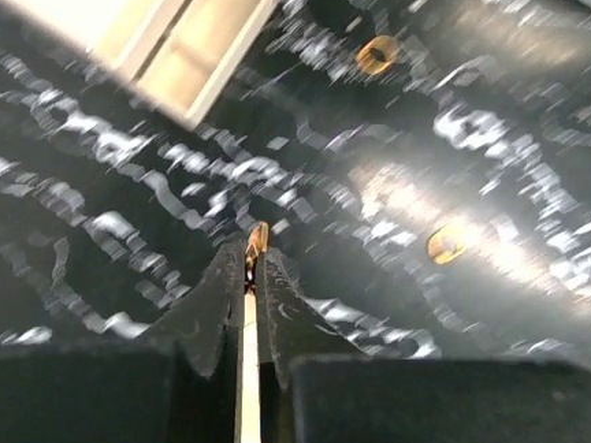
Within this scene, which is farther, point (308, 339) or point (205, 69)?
point (205, 69)

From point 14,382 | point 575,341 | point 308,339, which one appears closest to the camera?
point 14,382

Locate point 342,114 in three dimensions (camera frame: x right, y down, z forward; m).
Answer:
(0.033, -0.077, 0.382)

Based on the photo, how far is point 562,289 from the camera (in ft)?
1.230

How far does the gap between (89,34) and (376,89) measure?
7.77 inches

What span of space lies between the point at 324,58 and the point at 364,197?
0.345 feet

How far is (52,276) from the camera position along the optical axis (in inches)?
15.00

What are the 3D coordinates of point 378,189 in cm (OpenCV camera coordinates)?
(5.8, -2.3, 38.0)

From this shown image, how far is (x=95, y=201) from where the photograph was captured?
0.383 meters

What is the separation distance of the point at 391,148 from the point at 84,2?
0.225 meters

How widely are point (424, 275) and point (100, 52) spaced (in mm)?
258

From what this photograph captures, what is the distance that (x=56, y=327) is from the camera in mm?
379

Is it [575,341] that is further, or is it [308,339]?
[575,341]

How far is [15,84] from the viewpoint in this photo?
1.270 ft

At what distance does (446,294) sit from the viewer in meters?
0.376

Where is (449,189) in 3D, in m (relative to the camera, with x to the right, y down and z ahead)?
(0.107, -0.023, 0.379)

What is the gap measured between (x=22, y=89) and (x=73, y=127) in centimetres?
5.1

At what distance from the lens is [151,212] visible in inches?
15.02

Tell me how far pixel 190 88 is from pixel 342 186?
0.130 metres

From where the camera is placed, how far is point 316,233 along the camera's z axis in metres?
0.379

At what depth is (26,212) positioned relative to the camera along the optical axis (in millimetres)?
383

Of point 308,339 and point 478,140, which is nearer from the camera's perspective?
point 308,339

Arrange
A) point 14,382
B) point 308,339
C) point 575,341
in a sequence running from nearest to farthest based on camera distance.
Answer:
1. point 14,382
2. point 308,339
3. point 575,341
